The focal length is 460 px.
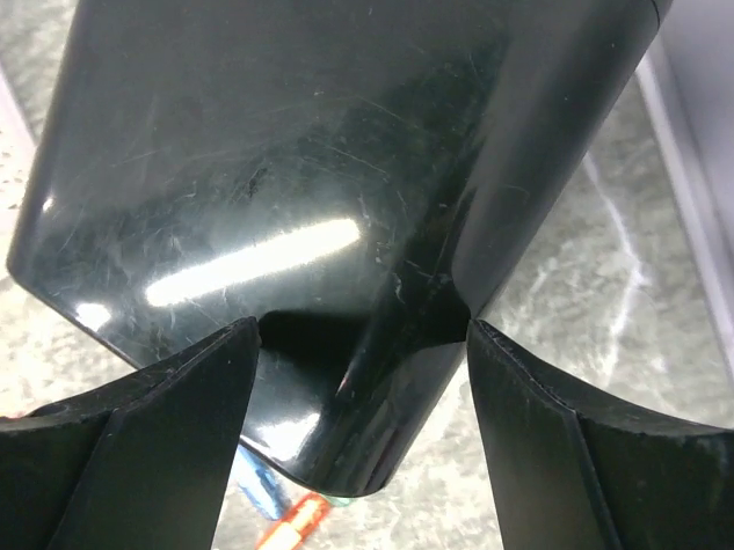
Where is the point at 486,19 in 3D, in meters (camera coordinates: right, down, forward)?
(0.033, -0.071, 0.125)

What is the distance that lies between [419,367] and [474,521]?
25.0 cm

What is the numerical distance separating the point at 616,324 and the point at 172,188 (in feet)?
0.888

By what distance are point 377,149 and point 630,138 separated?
0.713 ft

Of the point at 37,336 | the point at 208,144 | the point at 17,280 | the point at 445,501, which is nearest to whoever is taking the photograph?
the point at 208,144

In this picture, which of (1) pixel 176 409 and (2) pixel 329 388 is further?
(2) pixel 329 388

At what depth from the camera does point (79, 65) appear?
0.538 ft

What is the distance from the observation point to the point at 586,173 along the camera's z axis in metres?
0.285

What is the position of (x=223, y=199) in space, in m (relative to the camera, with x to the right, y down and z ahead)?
(-0.048, -0.025, 0.152)

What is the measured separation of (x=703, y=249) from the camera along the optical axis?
27.0 centimetres

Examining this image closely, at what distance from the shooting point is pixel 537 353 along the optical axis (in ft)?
1.005

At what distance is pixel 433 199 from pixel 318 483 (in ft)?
0.325

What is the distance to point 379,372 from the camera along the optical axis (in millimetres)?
143

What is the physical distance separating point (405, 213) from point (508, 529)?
85 mm

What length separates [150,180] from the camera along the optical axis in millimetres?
159

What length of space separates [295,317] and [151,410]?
69mm

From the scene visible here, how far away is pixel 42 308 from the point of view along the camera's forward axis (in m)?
0.443

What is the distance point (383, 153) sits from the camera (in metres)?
0.136

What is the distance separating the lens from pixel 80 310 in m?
0.172

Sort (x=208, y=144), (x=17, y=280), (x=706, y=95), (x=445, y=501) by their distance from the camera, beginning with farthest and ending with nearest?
(x=445, y=501), (x=706, y=95), (x=17, y=280), (x=208, y=144)

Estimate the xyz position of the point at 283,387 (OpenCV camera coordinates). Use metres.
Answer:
(-0.027, 0.037, 0.150)

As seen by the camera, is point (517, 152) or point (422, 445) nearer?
point (517, 152)

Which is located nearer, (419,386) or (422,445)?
(419,386)
